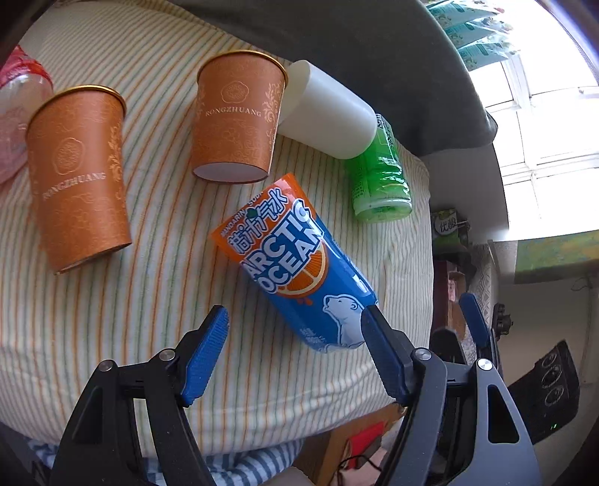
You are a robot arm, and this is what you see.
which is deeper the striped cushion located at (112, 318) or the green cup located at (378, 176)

green cup

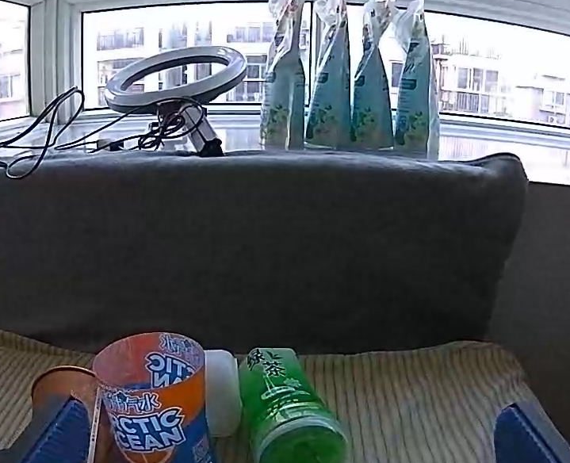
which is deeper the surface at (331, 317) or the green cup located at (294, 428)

surface at (331, 317)

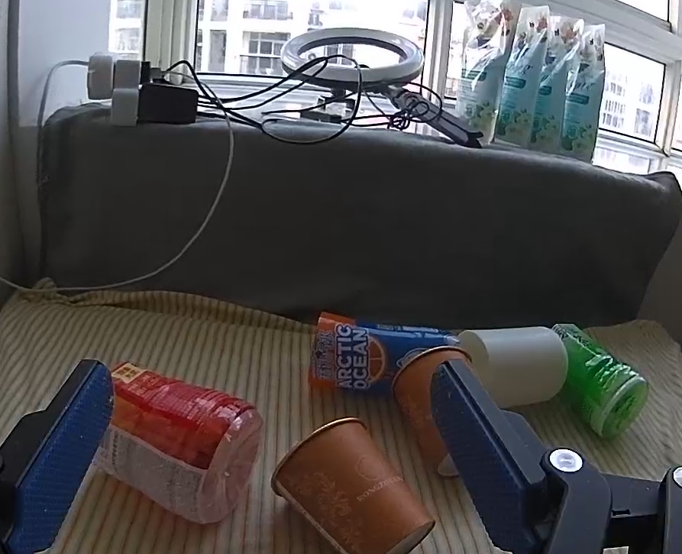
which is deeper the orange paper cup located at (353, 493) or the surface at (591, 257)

surface at (591, 257)

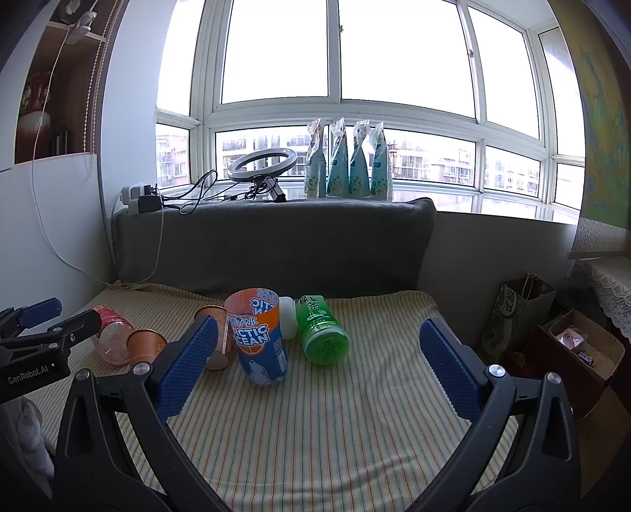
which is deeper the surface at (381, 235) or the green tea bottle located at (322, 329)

surface at (381, 235)

